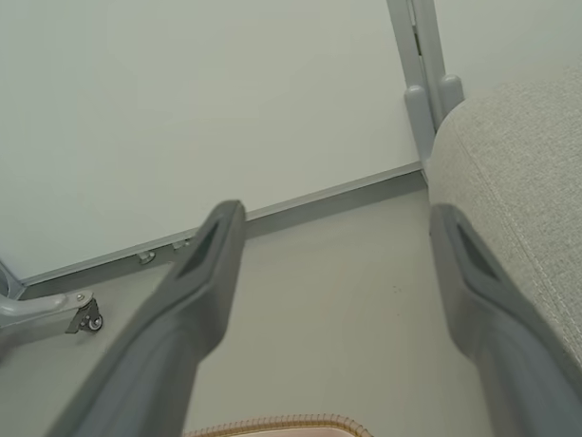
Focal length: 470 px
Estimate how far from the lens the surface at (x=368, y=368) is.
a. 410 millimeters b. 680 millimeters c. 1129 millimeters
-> b.
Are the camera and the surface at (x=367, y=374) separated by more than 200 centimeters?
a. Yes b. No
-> b.
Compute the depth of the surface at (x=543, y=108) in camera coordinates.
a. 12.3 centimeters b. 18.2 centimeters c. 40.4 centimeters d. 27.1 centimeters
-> c.
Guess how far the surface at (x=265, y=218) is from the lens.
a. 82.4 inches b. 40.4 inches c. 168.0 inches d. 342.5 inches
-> b.
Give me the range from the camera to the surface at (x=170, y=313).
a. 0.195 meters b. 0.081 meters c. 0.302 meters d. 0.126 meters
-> b.
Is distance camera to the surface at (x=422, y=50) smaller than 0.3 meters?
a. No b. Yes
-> a.
